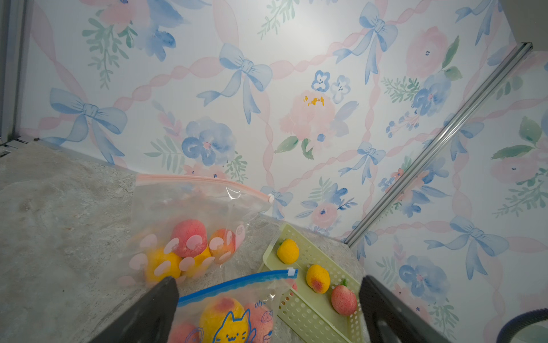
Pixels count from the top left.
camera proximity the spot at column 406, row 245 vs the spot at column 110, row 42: spot at column 110, row 42
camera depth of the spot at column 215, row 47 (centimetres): 46
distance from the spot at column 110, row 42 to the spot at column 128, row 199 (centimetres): 32
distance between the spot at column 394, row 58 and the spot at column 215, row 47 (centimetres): 54
